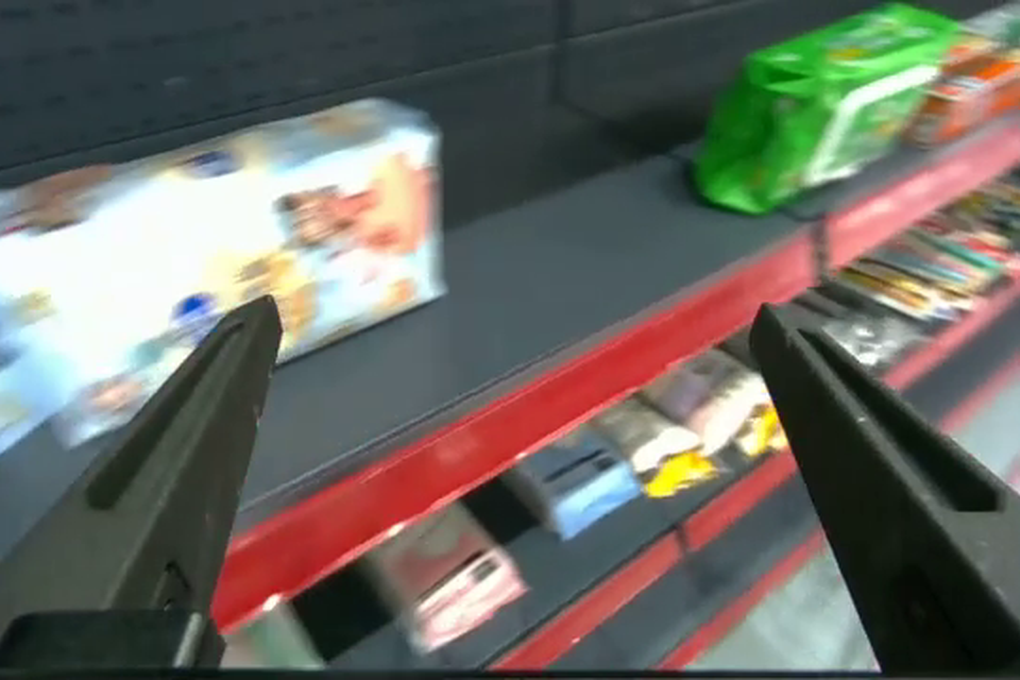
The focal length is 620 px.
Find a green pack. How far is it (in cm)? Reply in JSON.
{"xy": [820, 101], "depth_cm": 40.0}
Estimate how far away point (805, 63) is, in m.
0.41
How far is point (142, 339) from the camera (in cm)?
29.8
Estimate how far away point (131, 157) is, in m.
0.46
